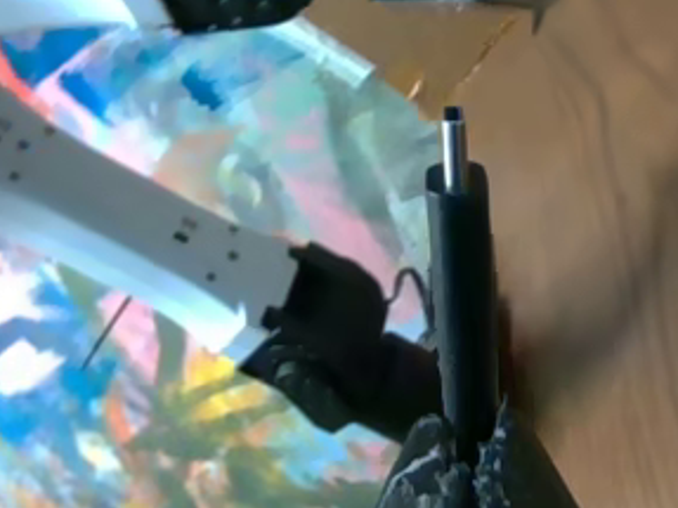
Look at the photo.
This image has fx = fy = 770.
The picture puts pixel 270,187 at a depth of 44.2 inches.
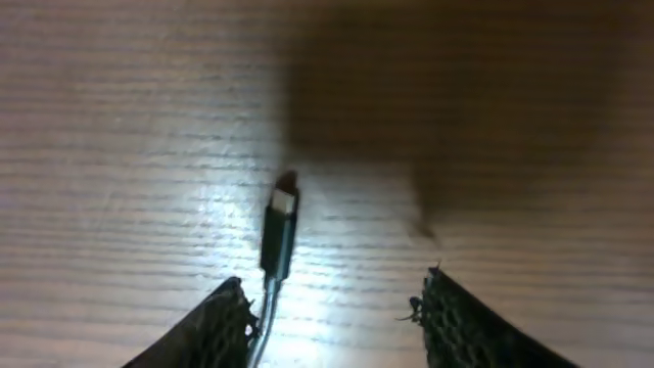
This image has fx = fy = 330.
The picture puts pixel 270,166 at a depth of 4.1 inches.
